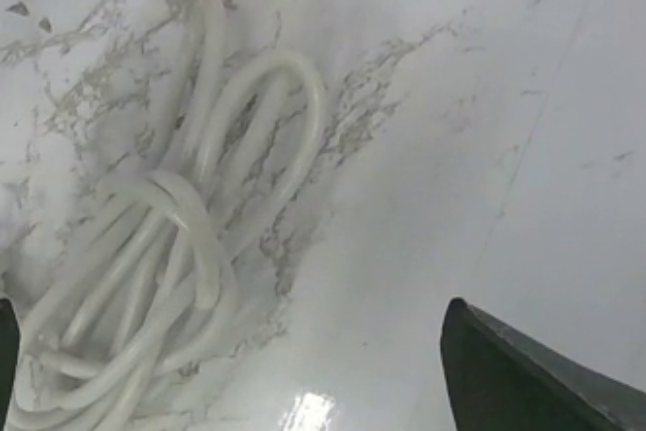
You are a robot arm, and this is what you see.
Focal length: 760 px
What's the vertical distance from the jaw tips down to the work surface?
I'd estimate 12.1cm.
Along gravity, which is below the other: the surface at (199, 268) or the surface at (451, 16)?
The surface at (451, 16) is lower.
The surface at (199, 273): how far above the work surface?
Its height is 2.0cm.
